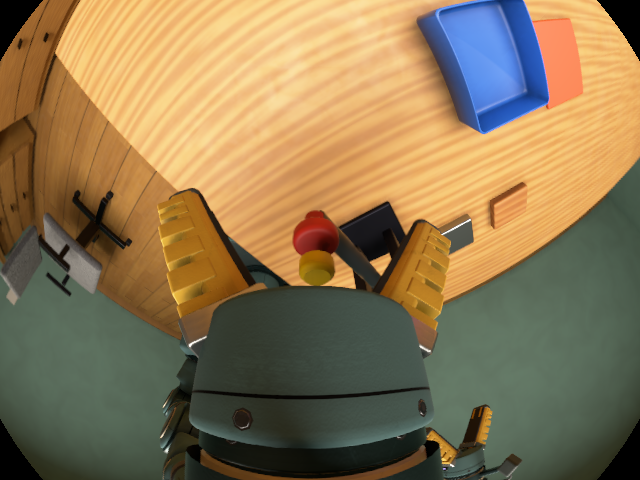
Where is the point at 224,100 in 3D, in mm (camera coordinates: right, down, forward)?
(-110, -160, 202)

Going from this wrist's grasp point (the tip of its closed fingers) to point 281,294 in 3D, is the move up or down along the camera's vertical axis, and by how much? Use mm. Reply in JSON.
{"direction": "down", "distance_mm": 20}

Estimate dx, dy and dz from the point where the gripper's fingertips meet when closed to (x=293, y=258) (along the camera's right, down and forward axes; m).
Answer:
(-0.040, 0.041, 0.266)

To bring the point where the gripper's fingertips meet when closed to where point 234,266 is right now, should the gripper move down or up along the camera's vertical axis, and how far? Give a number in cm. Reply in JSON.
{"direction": "down", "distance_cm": 1.7}

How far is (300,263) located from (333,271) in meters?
0.020

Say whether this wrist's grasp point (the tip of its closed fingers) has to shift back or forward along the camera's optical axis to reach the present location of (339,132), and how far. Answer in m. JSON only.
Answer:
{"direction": "forward", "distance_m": 0.122}

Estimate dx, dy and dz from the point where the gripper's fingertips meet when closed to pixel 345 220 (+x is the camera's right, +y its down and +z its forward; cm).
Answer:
(4.4, -2.1, 21.3)

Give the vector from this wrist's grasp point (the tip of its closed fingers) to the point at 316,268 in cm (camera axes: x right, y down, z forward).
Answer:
(0.4, 2.4, 0.5)

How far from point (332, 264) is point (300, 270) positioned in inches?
0.75

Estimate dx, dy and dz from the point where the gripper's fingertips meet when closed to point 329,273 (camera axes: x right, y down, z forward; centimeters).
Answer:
(1.1, 2.8, 0.9)

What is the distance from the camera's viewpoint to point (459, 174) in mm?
276

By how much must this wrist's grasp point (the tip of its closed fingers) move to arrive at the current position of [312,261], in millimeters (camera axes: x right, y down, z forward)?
(2, 20, 6)

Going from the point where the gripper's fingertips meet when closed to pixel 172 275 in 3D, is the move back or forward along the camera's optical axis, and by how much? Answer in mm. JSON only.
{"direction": "back", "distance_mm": 60}

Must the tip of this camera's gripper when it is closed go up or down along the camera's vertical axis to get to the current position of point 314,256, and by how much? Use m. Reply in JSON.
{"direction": "down", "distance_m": 0.018}

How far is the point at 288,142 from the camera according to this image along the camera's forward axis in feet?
0.807

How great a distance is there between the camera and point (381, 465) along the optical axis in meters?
0.024

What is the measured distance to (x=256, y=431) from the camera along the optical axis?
0.082ft

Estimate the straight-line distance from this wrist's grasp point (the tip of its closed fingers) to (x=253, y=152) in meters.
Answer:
0.184

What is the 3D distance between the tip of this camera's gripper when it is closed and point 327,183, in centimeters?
18.3

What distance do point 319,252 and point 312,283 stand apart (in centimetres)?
2.0
